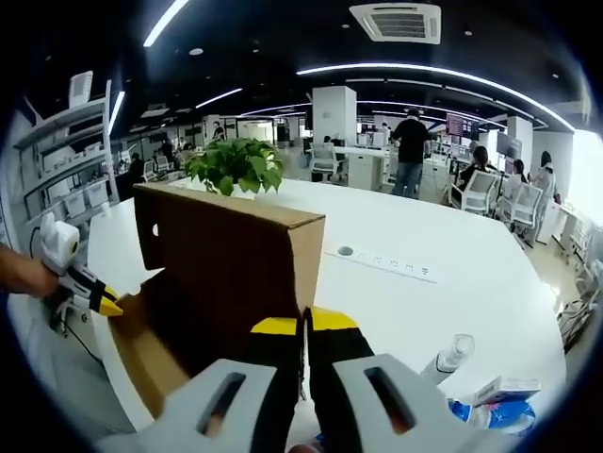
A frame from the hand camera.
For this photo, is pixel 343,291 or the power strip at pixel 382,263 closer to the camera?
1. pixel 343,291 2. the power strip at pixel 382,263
1. pixel 343,291
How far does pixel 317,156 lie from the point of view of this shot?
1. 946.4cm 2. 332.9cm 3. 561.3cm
2. 332.9cm
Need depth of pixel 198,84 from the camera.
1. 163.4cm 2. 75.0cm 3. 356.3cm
3. 356.3cm
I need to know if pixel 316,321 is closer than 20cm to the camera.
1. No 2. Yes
2. Yes
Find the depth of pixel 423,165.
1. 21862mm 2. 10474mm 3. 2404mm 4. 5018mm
3. 2404mm
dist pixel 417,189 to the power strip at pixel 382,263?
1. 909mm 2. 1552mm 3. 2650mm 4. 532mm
3. 2650mm
